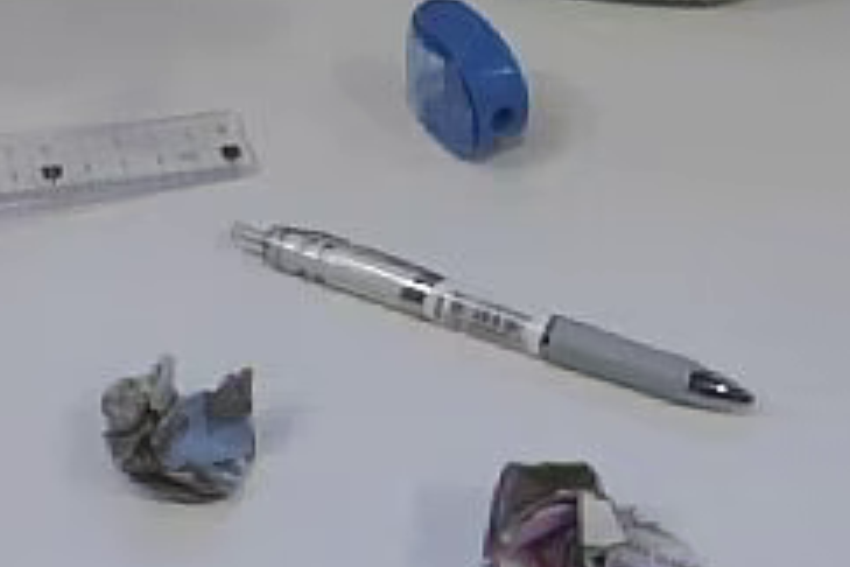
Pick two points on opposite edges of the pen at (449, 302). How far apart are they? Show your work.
Actual size ≈ 15.0 cm
Opposite edges: (237, 228), (746, 405)
Size in pixels = sqrt((746 - 237)^2 + (405 - 228)^2) = 539 px
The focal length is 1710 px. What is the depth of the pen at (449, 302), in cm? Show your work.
Depth = focal length * actual size / size in pixels = 1710 * 15.0 / 539 = 47.6 cm
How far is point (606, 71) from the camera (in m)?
0.520
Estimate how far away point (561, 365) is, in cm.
44.4
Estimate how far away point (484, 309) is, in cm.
44.7
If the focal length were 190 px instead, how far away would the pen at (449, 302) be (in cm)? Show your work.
Depth = focal length * actual size / size in pixels = 190 * 15.0 / 539 = 5.3 cm
